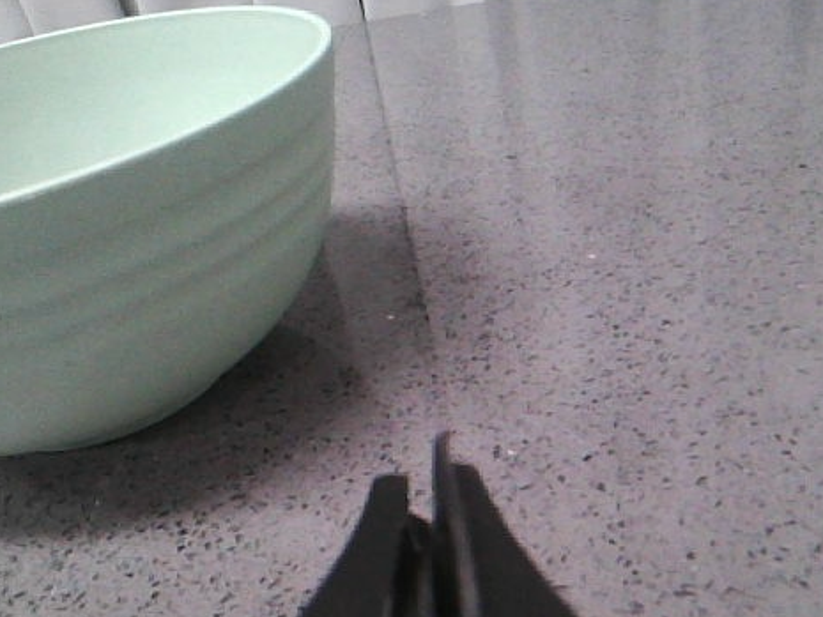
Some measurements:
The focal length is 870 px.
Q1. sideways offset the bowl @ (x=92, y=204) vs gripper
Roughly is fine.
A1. 0.07 meters to the left.

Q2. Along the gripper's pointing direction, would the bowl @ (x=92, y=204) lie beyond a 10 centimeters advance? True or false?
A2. False.

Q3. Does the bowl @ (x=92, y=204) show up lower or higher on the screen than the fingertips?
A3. Higher.

